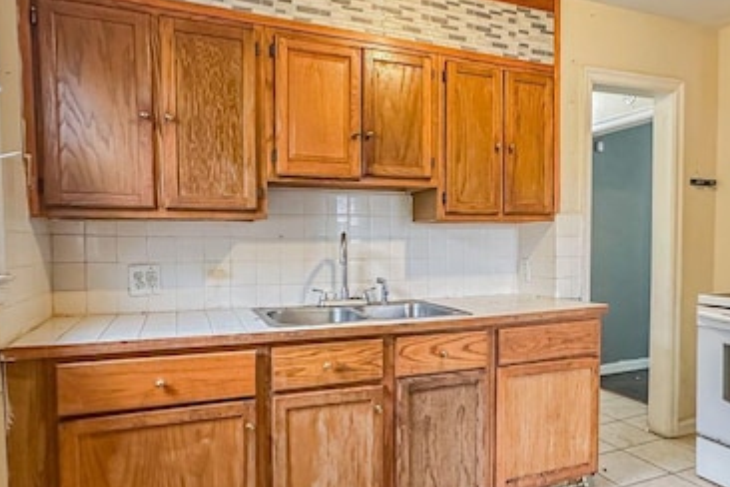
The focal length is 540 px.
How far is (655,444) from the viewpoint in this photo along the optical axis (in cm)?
295

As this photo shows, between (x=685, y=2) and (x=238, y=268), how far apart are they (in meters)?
2.70

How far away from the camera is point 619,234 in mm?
4396

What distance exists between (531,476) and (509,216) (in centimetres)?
121

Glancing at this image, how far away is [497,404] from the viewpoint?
7.28 feet

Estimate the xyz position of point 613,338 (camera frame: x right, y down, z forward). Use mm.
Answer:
(2131, 814, 4402)

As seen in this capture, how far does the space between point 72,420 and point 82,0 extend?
1410 mm

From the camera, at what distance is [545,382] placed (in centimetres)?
230

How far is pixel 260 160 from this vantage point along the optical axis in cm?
223

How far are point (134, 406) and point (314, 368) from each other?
575mm

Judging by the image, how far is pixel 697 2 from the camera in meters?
2.80

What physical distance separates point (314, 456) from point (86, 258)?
1209 millimetres

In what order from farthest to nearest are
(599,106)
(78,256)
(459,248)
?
(599,106) > (459,248) > (78,256)

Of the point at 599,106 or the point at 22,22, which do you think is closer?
the point at 22,22

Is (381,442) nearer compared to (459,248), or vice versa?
(381,442)

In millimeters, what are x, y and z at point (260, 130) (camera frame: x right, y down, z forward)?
(-405, -445, 2234)

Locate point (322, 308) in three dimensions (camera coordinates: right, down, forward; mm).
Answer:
(-184, 303, 2498)

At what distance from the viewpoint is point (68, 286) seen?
7.41ft

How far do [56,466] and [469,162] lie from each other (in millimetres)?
1972

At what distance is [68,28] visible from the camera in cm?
200

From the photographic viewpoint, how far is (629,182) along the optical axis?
14.6 feet

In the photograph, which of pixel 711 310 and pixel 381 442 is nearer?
pixel 381 442

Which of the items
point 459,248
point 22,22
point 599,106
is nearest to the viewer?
point 22,22
